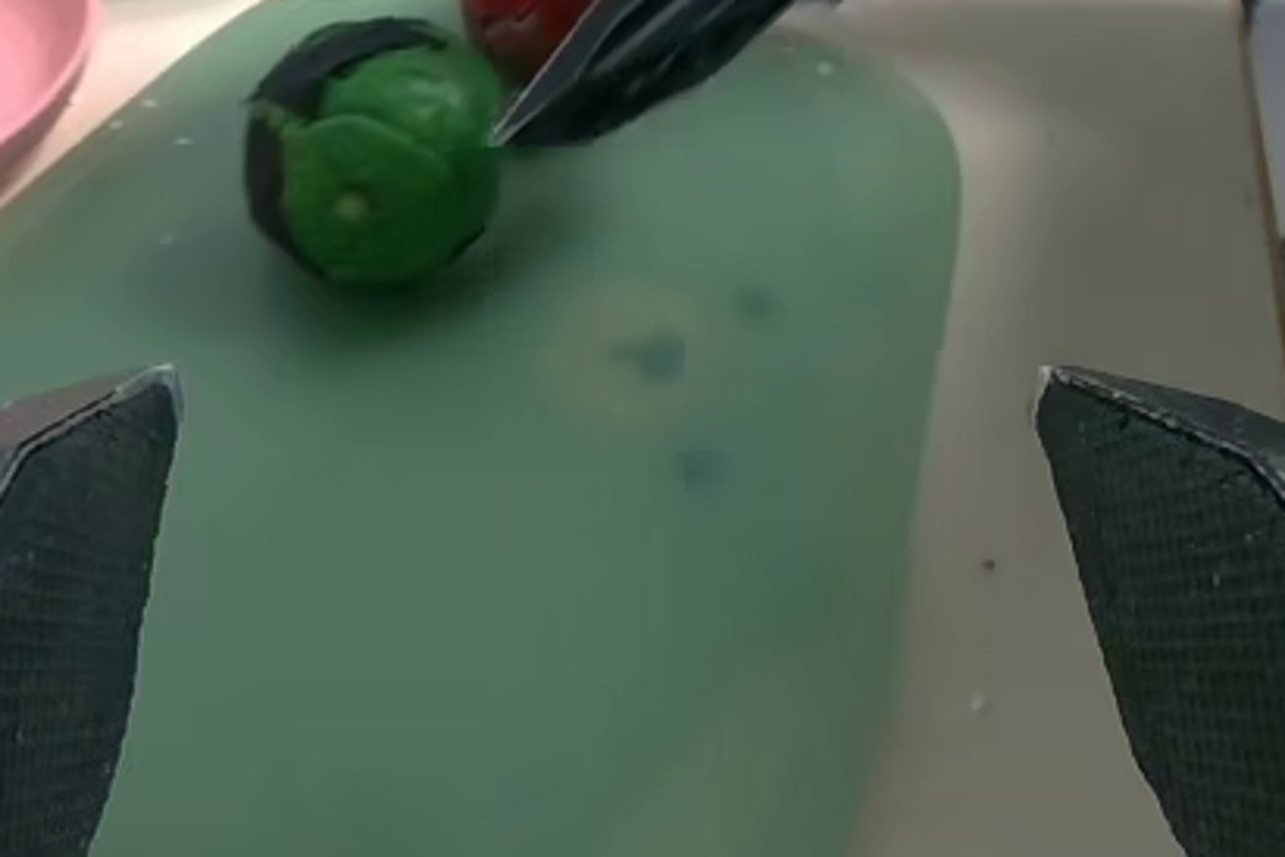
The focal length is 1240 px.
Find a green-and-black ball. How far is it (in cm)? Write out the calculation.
Position in the image: (373, 170)
Edge pixels: (367, 286), (378, 20)
Span in pixels = √((378 - 367)² + (286 - 20)²) = 266 px
Actual span ≈ 5.3 cm
Depth = focal length × actual span / span in pixels = 1240 × 5.3 / 266 = 24.7 cm
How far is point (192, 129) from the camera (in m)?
0.316
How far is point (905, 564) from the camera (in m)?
0.221
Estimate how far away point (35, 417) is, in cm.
8.1
